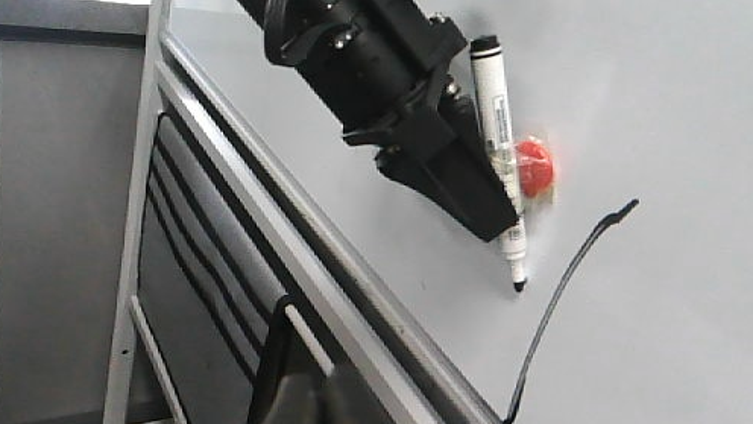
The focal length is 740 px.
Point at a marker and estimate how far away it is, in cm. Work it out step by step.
Pixel: (486, 50)
Edge pixels: (483, 36), (519, 291)
Apparent span = sqrt((519 - 483)^2 + (291 - 36)^2) = 258 px
True span: about 13.5 cm
Depth = focal length * true span / apparent span = 740 * 13.5 / 258 = 38.7 cm
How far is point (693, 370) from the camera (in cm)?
31.8
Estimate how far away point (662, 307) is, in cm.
32.9
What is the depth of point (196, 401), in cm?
89.2
